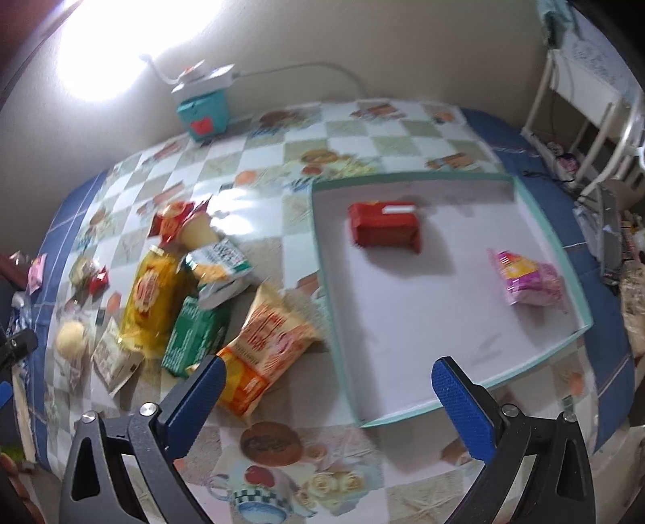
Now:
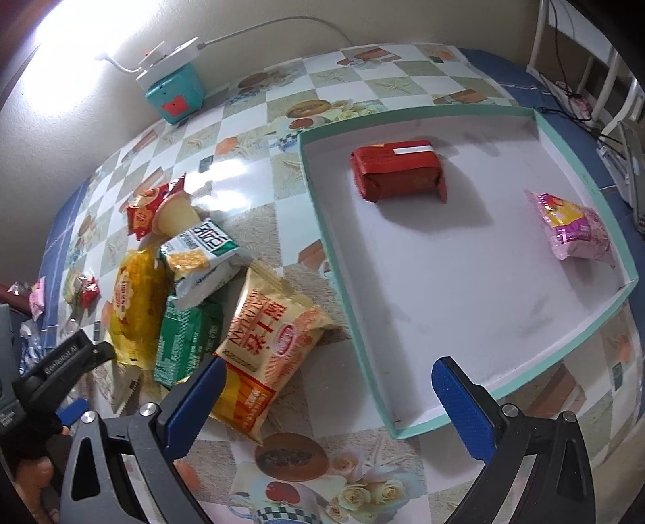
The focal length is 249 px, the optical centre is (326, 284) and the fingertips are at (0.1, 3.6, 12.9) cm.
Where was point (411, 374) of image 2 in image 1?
[377, 384]
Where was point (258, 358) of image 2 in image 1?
[260, 354]
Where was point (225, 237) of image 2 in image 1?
[241, 258]
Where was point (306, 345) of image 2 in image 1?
[298, 350]
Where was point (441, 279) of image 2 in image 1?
[407, 314]
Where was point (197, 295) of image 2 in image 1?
[215, 300]
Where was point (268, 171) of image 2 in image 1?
[279, 209]
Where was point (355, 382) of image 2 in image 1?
[331, 386]
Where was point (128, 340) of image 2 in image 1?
[142, 330]
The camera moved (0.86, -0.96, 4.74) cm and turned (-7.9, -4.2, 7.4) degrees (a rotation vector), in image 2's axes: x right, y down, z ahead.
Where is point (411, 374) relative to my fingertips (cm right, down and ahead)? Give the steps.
Match in image 1: (377, 384)
Lens distortion: small
Corrected for the turn = (377, 384) rotated by (7.9, 4.2, -7.4) degrees = (404, 339)
Shift in y = 339 − 374 = -35 px
Pixels from centre = 339 − 284 = 55 px
Depth = (focal length × move down − pixels from centre × move ahead) ÷ shift = (249 × (-0.96) − 55 × 4.74) ÷ (-35) = (-239.04 − 260.7) ÷ (-35) = -499.74 ÷ (-35) = 14.3 cm
Right of the camera ≈ 5.4 cm
Down from the camera ≈ 5.7 cm
Offset = (right, down, depth) − fingertips = (5.4, 5.7, 14.3) − (0.1, 3.6, 12.9) = (5.3, 2.1, 1.4) cm
If I closed now, would that point be between the fingertips? no
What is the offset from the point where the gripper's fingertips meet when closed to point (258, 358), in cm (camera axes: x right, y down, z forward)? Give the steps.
Match in image 1: (260, 354)
Lens distortion: small
Corrected for the turn = (260, 354) rotated by (7.9, 4.2, -7.4) degrees = (288, 324)
Shift in y = 324 − 358 = -34 px
Pixels from centre = 324 − 284 = 40 px
Depth = (focal length × move down − pixels from centre × move ahead) ÷ shift = (249 × (-0.96) − 40 × 4.74) ÷ (-34) = (-239.04 − 189.6) ÷ (-34) = -428.64 ÷ (-34) = 12.6 cm
Right of the camera ≈ -3.7 cm
Down from the camera ≈ 4.0 cm
Offset = (right, down, depth) − fingertips = (-3.7, 4.0, 12.6) − (0.1, 3.6, 12.9) = (-3.8, 0.4, -0.3) cm
If I closed now, would that point be between the fingertips? maybe
